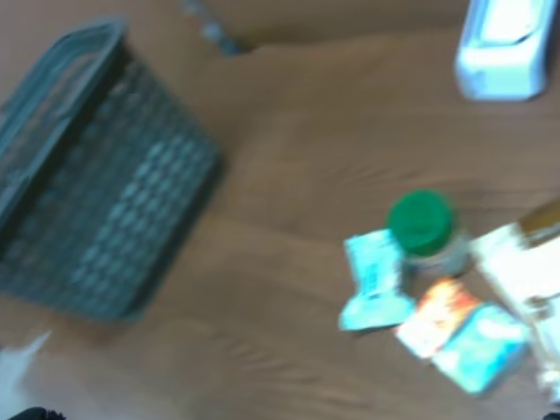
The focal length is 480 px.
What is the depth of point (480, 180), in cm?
54.4
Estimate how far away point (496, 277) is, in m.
0.47
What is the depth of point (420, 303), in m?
0.52
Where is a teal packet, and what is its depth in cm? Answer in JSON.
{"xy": [484, 349], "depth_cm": 42.7}
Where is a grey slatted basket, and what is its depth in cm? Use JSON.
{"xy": [62, 218], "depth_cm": 63.5}
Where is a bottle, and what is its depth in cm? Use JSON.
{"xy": [433, 240], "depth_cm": 44.5}
